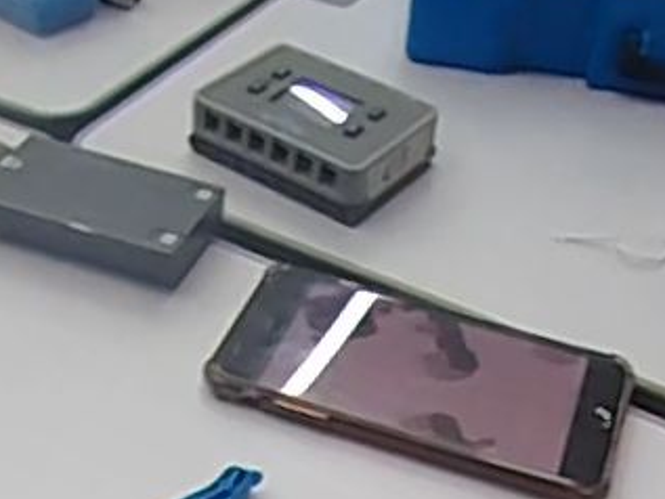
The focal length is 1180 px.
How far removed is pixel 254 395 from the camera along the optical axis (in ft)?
1.472

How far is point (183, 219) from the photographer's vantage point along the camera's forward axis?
511mm

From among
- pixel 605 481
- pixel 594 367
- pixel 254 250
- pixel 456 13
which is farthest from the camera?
pixel 456 13

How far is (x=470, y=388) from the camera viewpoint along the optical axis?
18.11 inches

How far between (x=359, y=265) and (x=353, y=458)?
11.1 centimetres

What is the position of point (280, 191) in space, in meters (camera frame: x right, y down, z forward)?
(-0.025, -0.028, 0.568)

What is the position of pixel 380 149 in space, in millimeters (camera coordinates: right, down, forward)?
(23, -47, 553)

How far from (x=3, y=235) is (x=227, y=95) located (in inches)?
5.21

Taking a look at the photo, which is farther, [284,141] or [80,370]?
[284,141]

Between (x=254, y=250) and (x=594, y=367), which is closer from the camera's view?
(x=594, y=367)

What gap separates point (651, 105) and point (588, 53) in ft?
0.151

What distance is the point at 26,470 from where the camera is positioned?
1.446 ft

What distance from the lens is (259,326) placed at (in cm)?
47.7

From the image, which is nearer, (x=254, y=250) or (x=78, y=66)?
(x=254, y=250)

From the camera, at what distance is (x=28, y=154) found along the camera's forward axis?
537 millimetres

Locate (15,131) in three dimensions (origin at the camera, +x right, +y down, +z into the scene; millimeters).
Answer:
(-159, -60, 592)

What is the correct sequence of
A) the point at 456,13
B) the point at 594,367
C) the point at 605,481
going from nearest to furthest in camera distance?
the point at 605,481 < the point at 594,367 < the point at 456,13

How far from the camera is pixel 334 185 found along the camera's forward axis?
544 mm

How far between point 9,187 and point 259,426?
164mm

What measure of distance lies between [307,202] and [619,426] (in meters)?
0.186

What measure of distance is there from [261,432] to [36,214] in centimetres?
14.7

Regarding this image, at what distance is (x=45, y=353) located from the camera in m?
0.473

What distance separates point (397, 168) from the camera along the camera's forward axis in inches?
22.28
